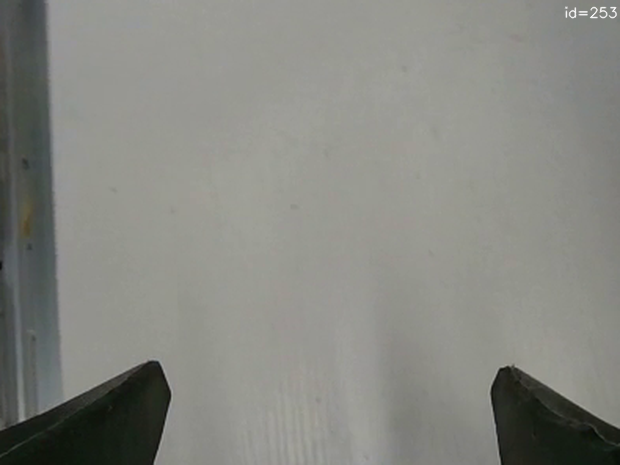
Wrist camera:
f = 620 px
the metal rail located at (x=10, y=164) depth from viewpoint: 36 cm.
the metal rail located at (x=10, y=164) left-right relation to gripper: Left.
